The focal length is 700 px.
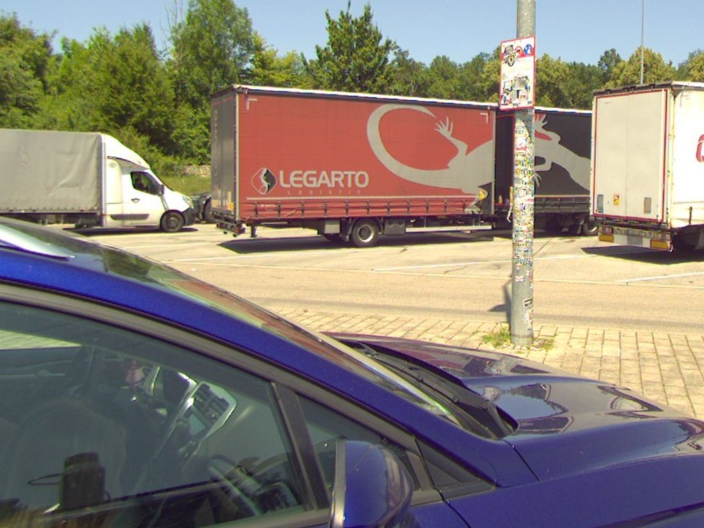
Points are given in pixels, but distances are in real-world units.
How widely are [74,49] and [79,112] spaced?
352 inches

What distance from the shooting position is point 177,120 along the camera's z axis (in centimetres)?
4254

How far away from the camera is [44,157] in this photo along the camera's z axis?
884 inches

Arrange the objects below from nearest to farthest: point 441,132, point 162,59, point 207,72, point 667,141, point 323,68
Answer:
1. point 667,141
2. point 441,132
3. point 207,72
4. point 323,68
5. point 162,59

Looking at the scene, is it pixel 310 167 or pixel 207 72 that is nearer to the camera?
pixel 310 167

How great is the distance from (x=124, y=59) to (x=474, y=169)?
2500 centimetres

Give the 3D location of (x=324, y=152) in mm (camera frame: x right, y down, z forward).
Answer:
(-698, -2806, 18497)

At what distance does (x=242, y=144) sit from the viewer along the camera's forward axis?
693 inches

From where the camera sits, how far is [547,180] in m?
21.7

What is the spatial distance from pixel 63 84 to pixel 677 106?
39173 millimetres

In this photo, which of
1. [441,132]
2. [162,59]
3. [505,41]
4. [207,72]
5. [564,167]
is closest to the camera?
[505,41]

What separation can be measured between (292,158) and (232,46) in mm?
25777

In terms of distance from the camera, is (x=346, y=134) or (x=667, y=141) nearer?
(x=667, y=141)

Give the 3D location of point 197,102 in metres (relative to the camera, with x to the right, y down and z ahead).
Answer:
(-8.91, -9.09, 41.71)

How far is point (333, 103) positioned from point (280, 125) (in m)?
1.58

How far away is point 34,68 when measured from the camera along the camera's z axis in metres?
48.3

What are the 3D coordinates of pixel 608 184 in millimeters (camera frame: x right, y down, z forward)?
(6305, -1855, 16651)

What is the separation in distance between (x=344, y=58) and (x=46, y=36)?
1998cm

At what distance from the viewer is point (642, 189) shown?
1560cm

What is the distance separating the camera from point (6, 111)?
3847cm

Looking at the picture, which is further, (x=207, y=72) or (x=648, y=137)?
(x=207, y=72)

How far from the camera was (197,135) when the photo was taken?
40924 mm

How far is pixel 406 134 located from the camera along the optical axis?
764 inches
